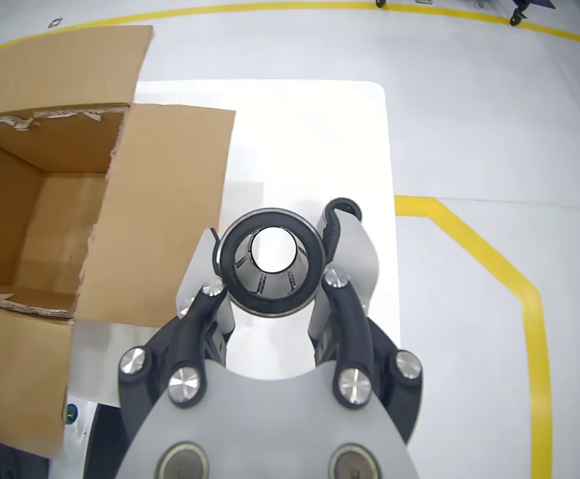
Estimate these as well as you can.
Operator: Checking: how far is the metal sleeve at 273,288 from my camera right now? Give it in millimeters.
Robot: 101
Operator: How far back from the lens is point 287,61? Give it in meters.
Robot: 1.243
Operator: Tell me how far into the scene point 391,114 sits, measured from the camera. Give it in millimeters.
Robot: 1151
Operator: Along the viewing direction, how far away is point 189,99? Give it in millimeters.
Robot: 427
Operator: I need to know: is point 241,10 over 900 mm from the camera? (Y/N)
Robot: Y
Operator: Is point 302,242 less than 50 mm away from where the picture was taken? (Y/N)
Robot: N
